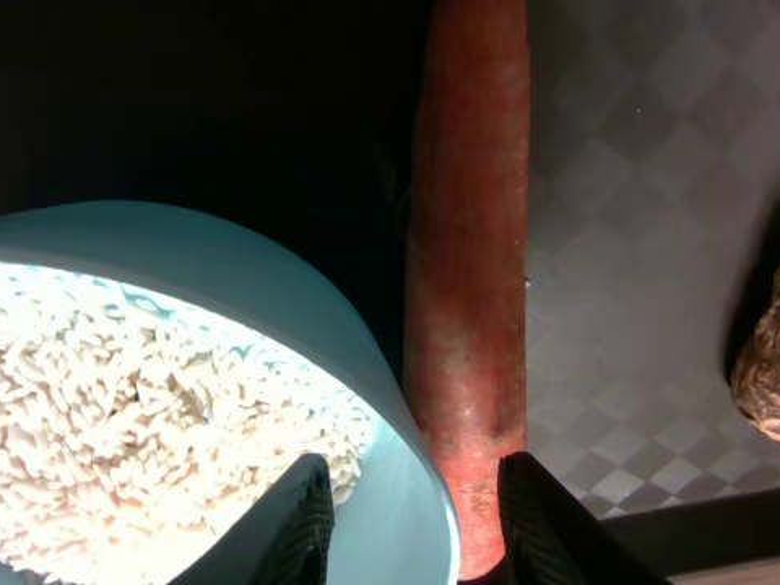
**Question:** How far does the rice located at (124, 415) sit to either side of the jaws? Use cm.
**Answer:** 5.9 cm to the left

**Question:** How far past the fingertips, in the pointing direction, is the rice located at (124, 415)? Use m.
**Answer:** 0.015 m

